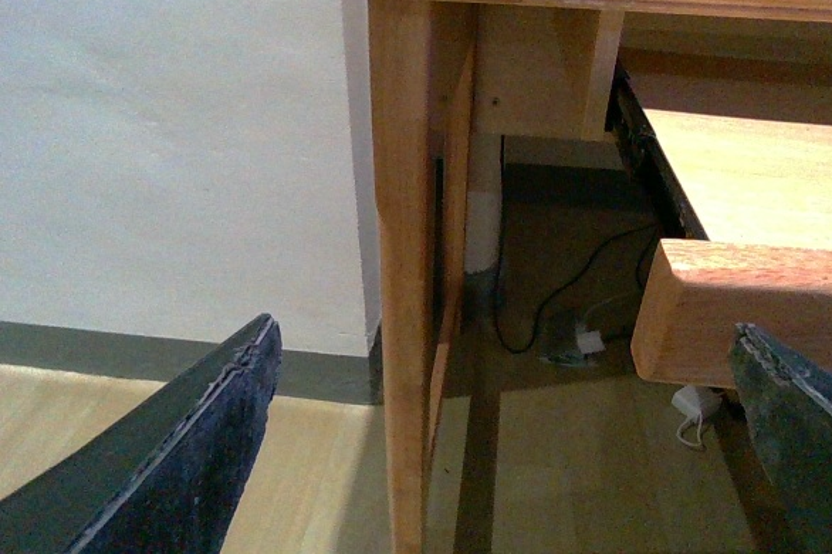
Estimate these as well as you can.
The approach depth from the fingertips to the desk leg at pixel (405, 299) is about 26.7 centimetres.
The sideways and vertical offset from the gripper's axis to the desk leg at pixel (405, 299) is 4.5 centimetres left and 19.8 centimetres down.
